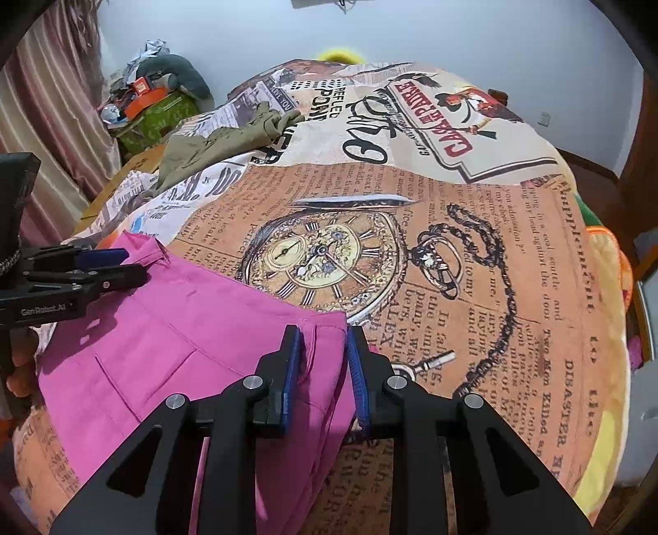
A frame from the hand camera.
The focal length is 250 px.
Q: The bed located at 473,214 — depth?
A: 21 centimeters
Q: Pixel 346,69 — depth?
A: 52 centimeters
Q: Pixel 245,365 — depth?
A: 12 centimeters
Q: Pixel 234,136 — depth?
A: 38 centimeters
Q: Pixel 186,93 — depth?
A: 119 centimeters
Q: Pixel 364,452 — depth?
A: 10 centimeters
